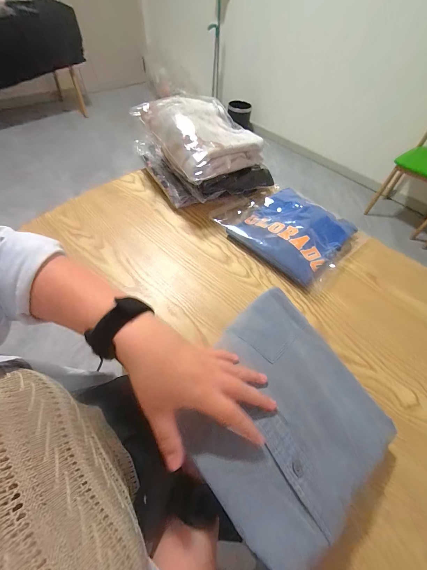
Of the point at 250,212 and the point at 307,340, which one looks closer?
the point at 307,340

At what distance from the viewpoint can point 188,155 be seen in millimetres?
518

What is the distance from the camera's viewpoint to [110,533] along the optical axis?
0.19 metres

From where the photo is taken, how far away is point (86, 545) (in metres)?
0.17

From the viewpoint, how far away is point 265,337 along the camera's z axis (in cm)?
32.3

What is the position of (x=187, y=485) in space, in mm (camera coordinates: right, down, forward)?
(-27, 208, 256)

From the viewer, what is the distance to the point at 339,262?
52.0 cm

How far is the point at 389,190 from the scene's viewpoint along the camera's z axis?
2009mm

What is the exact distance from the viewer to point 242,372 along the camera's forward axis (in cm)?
27.3

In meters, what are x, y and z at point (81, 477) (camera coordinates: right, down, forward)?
(-0.109, 0.160, 0.203)

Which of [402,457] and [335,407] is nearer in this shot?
[335,407]

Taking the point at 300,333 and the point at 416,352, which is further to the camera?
the point at 416,352

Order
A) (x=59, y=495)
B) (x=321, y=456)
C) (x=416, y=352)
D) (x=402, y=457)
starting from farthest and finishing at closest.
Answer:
(x=416, y=352)
(x=402, y=457)
(x=321, y=456)
(x=59, y=495)

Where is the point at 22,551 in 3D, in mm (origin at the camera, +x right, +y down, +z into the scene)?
(-116, 162, 150)

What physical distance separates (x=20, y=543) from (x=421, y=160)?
224.4 centimetres

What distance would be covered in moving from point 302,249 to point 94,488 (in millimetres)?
481

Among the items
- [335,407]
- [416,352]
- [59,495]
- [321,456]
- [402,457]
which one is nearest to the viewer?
[59,495]

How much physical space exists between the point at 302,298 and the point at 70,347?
1.800ft

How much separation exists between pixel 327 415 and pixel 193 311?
9.90 inches

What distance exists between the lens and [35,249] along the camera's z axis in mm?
251

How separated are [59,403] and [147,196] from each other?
1.676 ft

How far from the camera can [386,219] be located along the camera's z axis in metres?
2.01

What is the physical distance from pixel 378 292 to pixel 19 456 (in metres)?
0.58
